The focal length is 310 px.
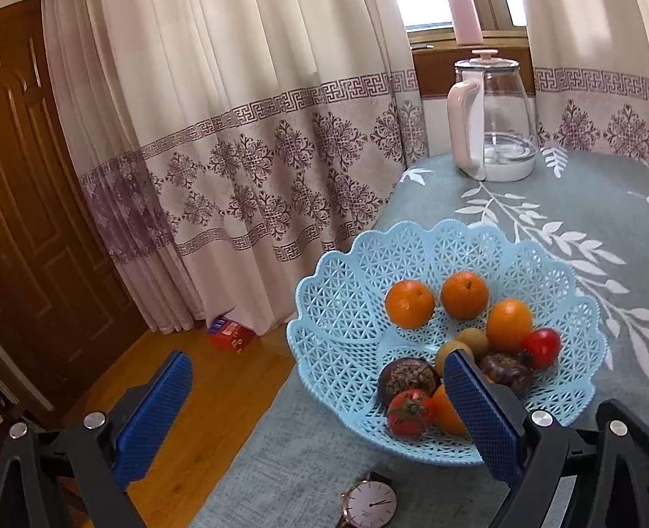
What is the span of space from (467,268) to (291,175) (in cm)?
62.8

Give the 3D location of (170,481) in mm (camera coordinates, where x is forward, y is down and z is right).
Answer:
(816, 771, -540)

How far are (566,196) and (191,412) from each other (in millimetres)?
1329

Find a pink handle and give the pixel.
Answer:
(464, 128)

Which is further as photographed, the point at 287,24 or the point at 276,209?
the point at 276,209

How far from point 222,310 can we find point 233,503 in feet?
4.019

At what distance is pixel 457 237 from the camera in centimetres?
26.9

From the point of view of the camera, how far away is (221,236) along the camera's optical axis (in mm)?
1123

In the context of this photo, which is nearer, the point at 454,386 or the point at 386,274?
the point at 454,386

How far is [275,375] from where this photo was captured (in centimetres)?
115.5

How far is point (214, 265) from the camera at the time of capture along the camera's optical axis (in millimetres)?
1211

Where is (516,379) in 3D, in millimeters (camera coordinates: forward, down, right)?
(153, 69, 115)

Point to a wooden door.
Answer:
(8, 197)

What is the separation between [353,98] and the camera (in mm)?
624

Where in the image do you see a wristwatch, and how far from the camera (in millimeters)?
[369,503], 135 millimeters

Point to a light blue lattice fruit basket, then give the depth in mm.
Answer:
(349,298), 250 mm

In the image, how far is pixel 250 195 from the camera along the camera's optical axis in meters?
0.984

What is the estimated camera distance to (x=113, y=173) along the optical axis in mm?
1038

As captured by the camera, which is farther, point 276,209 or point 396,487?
point 276,209

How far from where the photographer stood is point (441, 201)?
1.308ft

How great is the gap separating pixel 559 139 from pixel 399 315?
0.578 m
